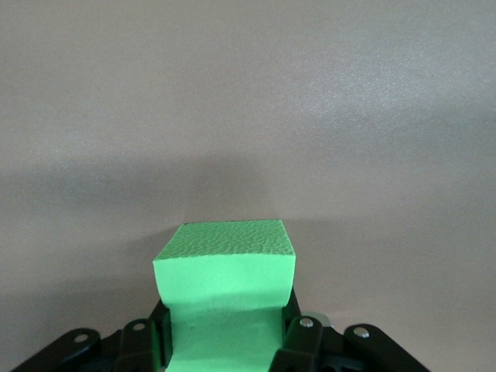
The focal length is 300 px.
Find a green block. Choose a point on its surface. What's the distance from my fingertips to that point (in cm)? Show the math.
Where the fingertips would meet: at (229, 296), depth ≈ 16.4 cm
Green block: at (225, 274), depth ≈ 12.4 cm
Ahead = object depth − fingertip depth = 12.4 − 16.4 = -4.0 cm
Right of the fingertips ≈ 0.1 cm
Down from the fingertips ≈ -2.4 cm
Straight-line distance = √(ahead² + right² + down²) = √((-4.0)² + 0.1² + (-2.4)²) = 4.7 cm
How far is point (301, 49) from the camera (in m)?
0.168
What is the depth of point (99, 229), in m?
0.183
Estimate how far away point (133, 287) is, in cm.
18.8
